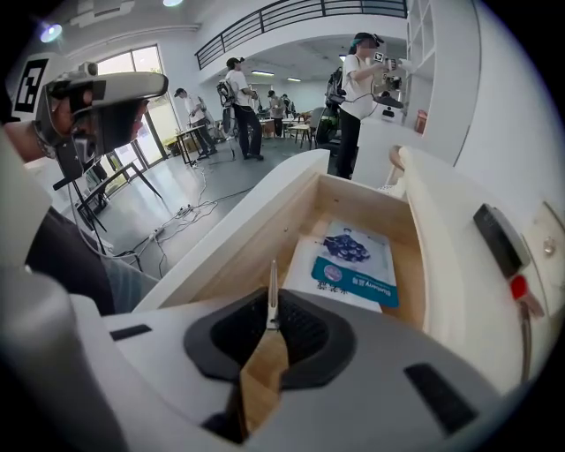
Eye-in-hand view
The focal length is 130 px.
> I want to know how far the open drawer @ x=237, y=241 is from the camera. Answer in inches. Reply in plain English.
About 4.9 inches from the camera.
> Where along the depth axis is pixel x=297, y=170, counting from the camera? Answer in inches. Reply in plain English.
Looks like 7.6 inches.
> Say how far pixel x=350, y=131 is from the open drawer @ x=237, y=241. Answer in inches. Reply in plain English.
Around 56.7 inches.
> Estimate the camera's range to pixel x=247, y=166. Answer in inches. Reply in plain English.
Roughly 80.5 inches.
> Does pixel x=341, y=295 lie farther from the camera than pixel x=350, y=131?
no
> Need depth of pixel x=327, y=294 from the camera. Answer in inches. Reply in plain English.
About 5.3 inches.
